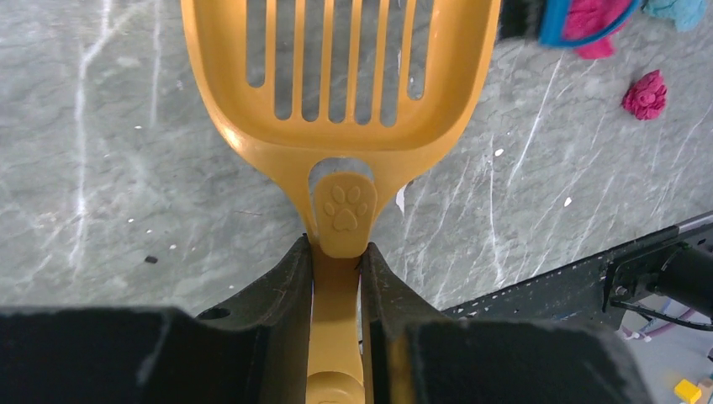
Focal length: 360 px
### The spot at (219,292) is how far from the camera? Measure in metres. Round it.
Estimated at 0.23 metres.

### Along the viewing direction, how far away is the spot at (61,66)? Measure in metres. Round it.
It's about 0.16 metres away.

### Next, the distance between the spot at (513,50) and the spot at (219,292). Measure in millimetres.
That's roughly 255 millimetres.

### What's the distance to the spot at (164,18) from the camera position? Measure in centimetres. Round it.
Looks like 17 centimetres.

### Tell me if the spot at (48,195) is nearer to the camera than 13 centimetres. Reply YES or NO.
NO

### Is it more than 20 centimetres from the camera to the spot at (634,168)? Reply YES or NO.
YES

